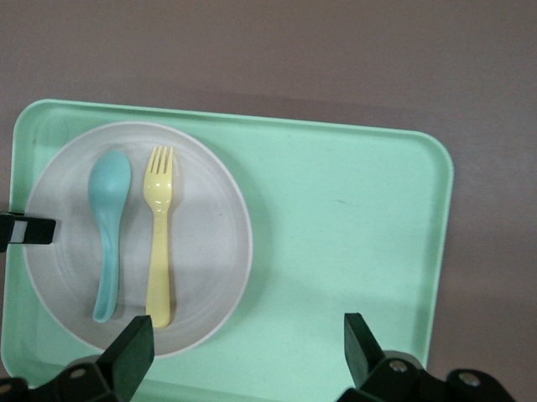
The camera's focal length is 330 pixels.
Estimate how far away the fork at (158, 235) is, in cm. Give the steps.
True size ≈ 15.6 cm
Endpoints: (157, 328), (159, 147)
Apparent size = √((159 − 157)² + (328 − 147)²) = 181 px
Depth = focal length × true size ÷ apparent size = 330 × 15.6 ÷ 181 = 28.4 cm
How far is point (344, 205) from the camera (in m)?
0.271
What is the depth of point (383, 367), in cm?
10.4
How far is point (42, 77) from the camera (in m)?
0.291
